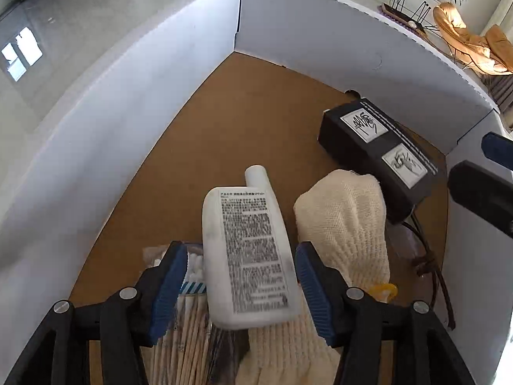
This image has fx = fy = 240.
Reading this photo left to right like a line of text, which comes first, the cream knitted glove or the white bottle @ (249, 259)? the white bottle
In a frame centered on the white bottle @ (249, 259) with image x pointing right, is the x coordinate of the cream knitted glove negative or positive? positive
